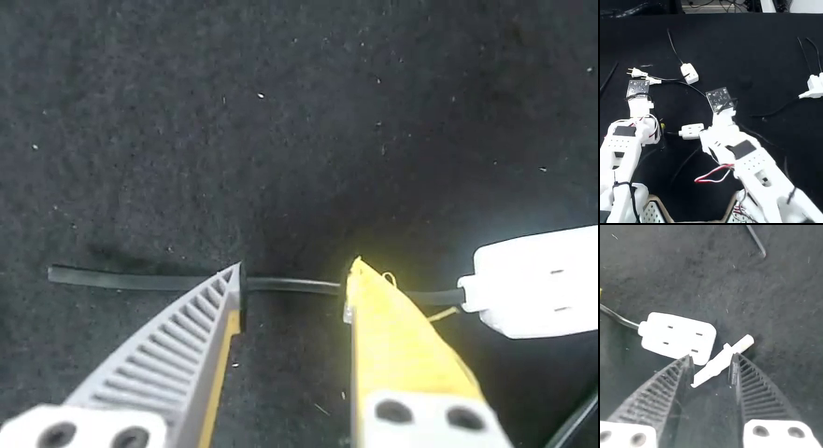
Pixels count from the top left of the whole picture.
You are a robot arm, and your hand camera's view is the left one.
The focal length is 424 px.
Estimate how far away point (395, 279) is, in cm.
14.6
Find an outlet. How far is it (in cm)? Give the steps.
Location: (547, 290)
Edge pixels: (524, 236), (539, 337)
Apparent size = √((539 - 524)² + (337 - 236)²) = 102 px
Physical size ≈ 3.1 cm
Depth = focal length · physical size / apparent size = 424 · 3.1 / 102 = 12.9 cm
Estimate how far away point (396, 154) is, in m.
0.144
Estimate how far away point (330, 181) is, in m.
0.143
